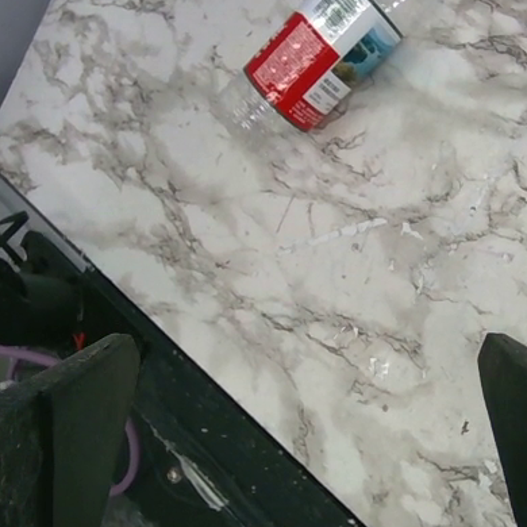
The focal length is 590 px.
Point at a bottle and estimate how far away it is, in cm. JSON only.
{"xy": [368, 4], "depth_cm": 35.7}
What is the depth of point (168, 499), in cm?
45.5
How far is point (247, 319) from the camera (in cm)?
44.2
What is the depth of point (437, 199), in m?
0.38
